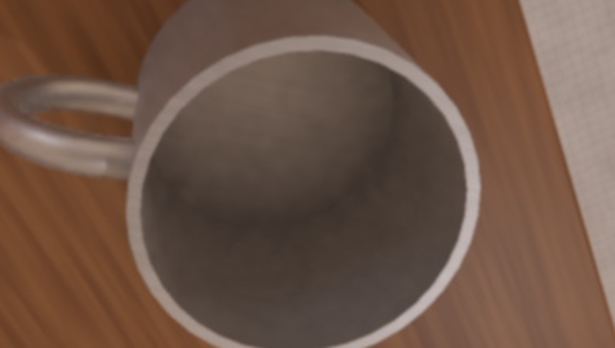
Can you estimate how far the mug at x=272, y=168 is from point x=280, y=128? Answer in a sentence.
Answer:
Measured point to point, point x=280, y=128 and the mug at x=272, y=168 are 13 mm apart.
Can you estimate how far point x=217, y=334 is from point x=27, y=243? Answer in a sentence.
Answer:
Measured point to point, point x=27, y=243 and point x=217, y=334 are 96 mm apart.
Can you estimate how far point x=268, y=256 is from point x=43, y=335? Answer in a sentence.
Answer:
Measured point to point, point x=43, y=335 and point x=268, y=256 are 88 mm apart.
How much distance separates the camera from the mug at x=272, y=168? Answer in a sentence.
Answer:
The camera sees the mug at x=272, y=168 at a depth of 274 mm.
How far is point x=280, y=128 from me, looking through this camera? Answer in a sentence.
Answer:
Point x=280, y=128 lies at roughly 270 mm from the camera.
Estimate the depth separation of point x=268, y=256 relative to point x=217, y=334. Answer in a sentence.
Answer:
The extra depth of point x=268, y=256 over point x=217, y=334 is 53 mm.
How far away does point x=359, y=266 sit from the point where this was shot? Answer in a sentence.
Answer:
Point x=359, y=266 appears at a camera distance of 245 mm.
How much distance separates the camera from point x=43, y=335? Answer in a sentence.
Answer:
Along the camera's viewing axis, point x=43, y=335 is 289 mm out.
